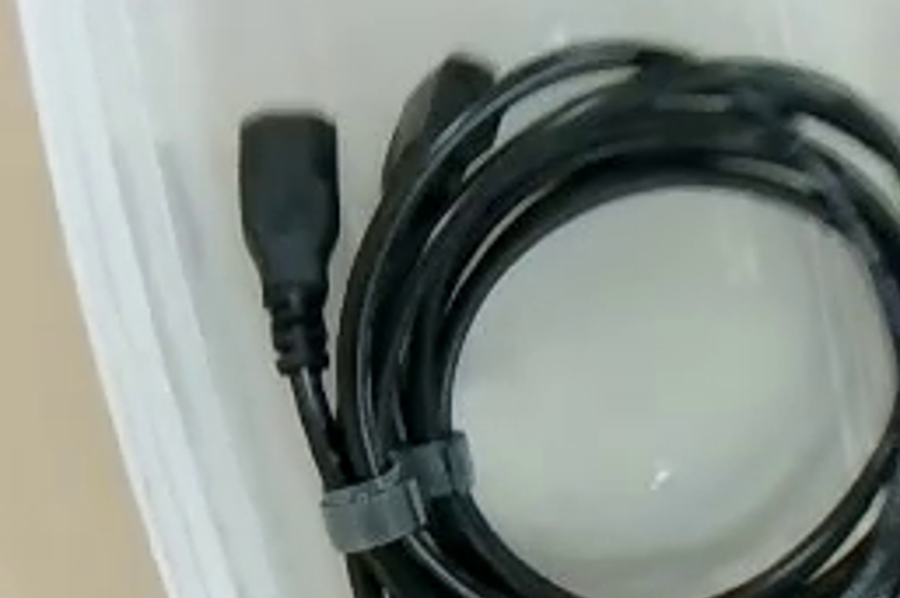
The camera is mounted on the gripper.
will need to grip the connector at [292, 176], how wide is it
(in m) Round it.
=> 0.02 m
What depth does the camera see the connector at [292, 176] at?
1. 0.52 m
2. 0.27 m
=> 2
